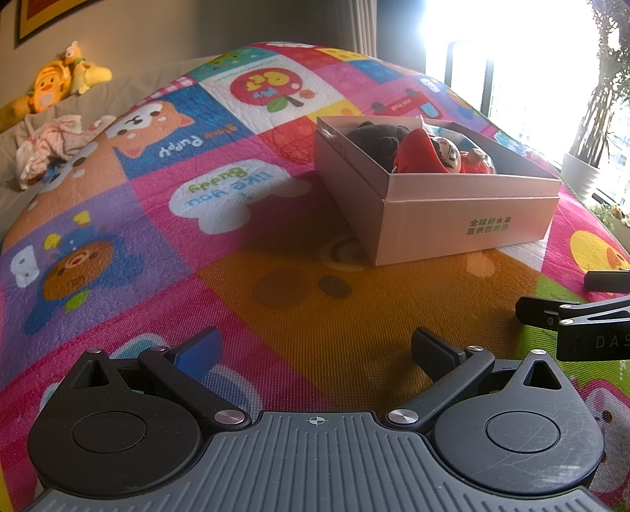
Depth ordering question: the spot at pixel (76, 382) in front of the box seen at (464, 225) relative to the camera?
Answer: Yes.
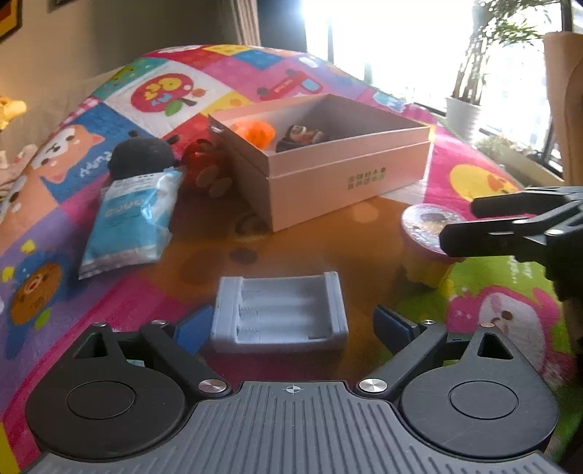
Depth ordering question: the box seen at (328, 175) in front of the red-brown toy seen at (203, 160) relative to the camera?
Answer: Yes.
